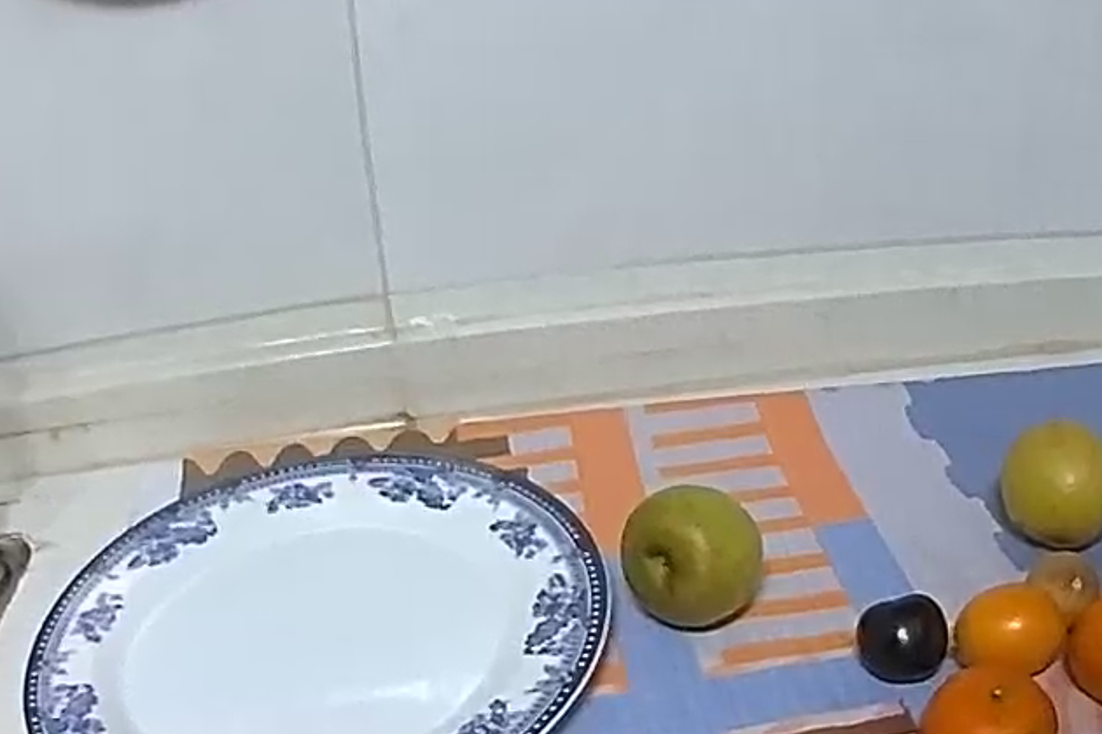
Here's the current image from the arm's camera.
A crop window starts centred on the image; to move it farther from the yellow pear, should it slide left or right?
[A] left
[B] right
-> [A]
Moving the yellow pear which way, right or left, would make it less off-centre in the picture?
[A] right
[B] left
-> [B]
